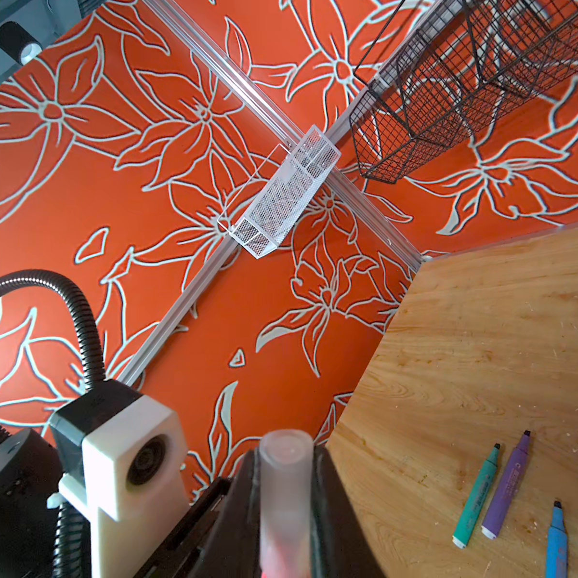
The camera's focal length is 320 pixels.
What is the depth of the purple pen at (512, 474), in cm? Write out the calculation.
Real size: about 12.4 cm
Edges: (487, 536), (530, 432)
Size in the image = sqrt((530 - 487)^2 + (536 - 432)^2) = 113 px
Depth = focal length * real size / size in the image = 320 * 12.4 / 113 = 35.1 cm
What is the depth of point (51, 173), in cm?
63.5
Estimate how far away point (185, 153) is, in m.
0.732
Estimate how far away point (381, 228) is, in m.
0.876
